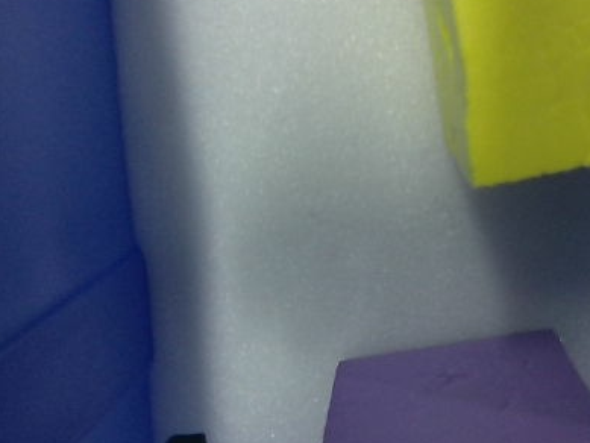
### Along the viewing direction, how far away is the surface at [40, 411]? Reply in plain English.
0.152 meters.

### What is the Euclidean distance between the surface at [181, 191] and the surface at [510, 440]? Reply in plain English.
Just about 0.104 meters.

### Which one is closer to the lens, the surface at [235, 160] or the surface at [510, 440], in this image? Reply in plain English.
I'd say the surface at [510, 440].

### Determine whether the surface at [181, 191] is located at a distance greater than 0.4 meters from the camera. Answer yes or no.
no

